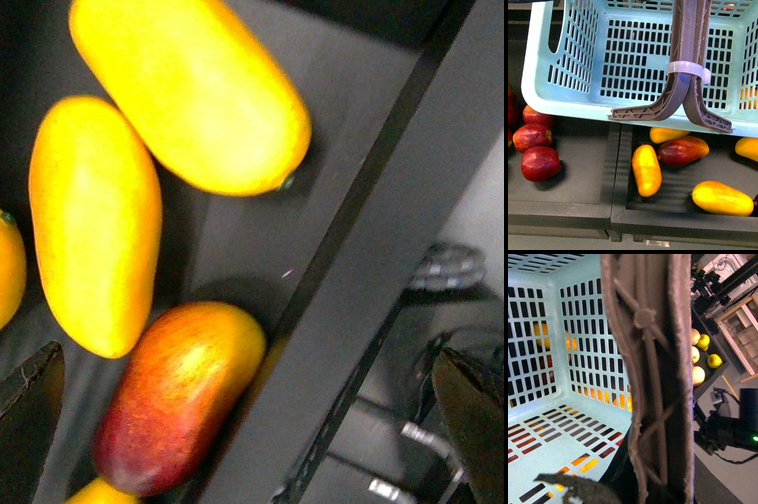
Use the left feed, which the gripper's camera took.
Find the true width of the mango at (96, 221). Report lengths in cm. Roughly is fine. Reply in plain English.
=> The mango at (96, 221): about 6 centimeters.
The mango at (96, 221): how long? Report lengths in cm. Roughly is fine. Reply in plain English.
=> My estimate is 12 centimeters.
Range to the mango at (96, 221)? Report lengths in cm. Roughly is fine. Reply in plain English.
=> Its depth is about 19 centimeters.
